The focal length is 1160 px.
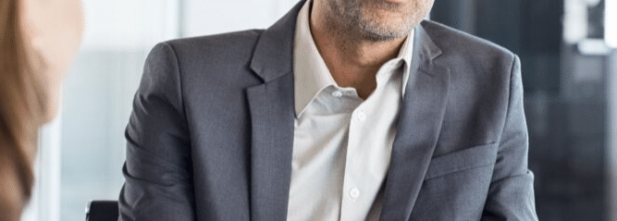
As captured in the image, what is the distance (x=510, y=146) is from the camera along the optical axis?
182cm

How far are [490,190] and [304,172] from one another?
0.29 meters

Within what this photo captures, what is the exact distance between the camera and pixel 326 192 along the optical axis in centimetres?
178

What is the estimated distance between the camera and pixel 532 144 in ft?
17.6

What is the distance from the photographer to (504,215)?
175cm

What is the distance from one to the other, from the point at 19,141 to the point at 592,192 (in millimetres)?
4960

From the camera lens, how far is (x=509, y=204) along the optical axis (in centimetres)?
177

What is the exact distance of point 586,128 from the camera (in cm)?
559

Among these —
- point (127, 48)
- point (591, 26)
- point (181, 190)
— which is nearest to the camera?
point (181, 190)

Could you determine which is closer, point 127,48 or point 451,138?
point 451,138

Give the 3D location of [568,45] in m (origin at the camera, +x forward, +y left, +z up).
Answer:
(5.36, -1.21, 0.30)

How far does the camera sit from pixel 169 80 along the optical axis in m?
1.77

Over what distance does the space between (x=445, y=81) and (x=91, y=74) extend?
2.05 m

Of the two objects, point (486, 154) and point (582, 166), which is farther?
point (582, 166)

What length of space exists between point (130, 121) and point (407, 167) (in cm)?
45

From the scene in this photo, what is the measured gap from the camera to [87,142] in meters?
3.70

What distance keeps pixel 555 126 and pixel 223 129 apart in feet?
12.9

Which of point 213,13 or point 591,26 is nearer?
point 213,13

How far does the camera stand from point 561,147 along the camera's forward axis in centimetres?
550

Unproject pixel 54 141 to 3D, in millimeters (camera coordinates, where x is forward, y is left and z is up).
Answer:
(3536, 766, -95)

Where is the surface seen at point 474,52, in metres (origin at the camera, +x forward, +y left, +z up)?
(1.87, -0.27, 0.09)

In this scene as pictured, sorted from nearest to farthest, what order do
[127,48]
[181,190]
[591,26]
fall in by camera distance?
[181,190]
[127,48]
[591,26]

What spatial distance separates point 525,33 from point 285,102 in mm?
3649
